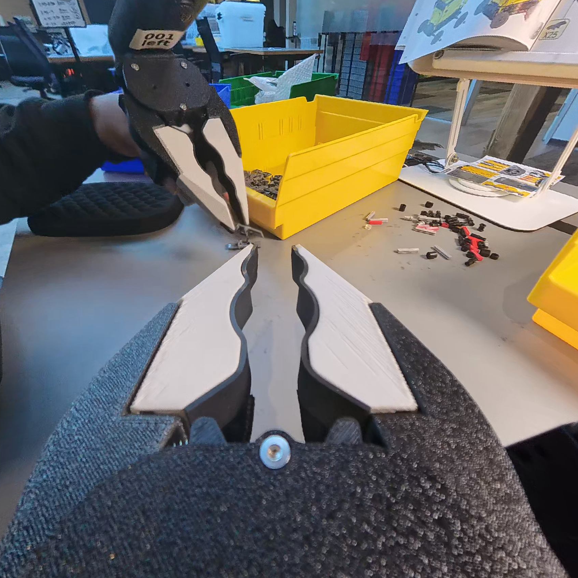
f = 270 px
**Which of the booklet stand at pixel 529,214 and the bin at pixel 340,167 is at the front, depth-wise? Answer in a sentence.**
Looking at the booklet stand at pixel 529,214 and the bin at pixel 340,167, what sits nearer the lens is the bin.

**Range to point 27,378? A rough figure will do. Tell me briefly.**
Point 27,378 is at a depth of 192 millimetres.

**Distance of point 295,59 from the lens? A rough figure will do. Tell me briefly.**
The picture puts point 295,59 at a depth of 2979 millimetres.

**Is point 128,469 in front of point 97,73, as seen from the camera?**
yes

